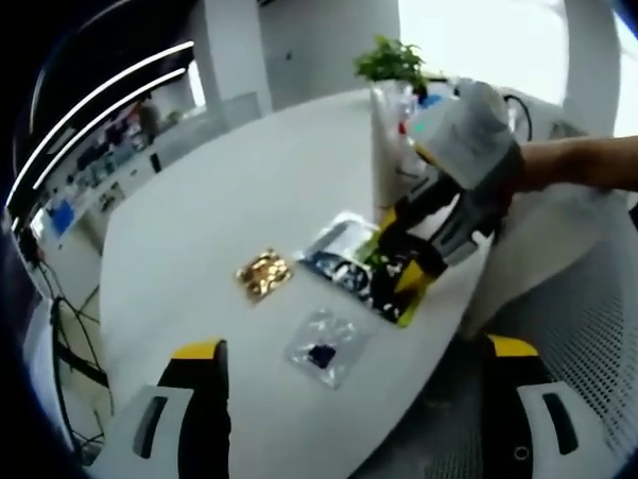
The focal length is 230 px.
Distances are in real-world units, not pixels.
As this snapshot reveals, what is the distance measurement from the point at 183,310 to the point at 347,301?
8.74 inches

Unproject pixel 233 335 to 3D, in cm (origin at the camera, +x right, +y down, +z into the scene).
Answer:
(-9.8, 10.4, 22.3)

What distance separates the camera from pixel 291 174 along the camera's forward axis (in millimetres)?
463

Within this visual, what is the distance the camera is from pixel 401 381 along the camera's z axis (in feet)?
0.519

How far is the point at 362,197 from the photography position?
0.360 meters

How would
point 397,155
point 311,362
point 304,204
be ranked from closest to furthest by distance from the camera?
point 311,362
point 397,155
point 304,204

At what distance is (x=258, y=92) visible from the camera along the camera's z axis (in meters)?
2.300

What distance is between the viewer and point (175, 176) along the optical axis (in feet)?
2.230

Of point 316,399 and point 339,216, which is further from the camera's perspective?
point 339,216

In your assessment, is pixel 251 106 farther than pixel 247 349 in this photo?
Yes

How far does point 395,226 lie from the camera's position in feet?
0.792

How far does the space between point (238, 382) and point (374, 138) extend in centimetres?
28.6

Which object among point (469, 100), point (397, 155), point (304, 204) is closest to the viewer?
point (469, 100)

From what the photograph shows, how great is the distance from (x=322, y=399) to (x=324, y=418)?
19mm

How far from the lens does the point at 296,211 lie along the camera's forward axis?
360mm

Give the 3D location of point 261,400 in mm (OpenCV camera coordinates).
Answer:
(-58, 148, 166)

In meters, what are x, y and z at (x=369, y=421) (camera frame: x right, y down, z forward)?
(0.037, 0.151, 0.139)

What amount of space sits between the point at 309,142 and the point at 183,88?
4.365 m

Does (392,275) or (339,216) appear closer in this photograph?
(392,275)

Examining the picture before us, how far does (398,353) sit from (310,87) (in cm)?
315.5

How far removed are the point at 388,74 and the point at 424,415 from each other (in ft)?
3.582

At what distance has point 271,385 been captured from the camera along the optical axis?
0.582ft

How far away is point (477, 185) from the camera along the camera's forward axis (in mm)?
126
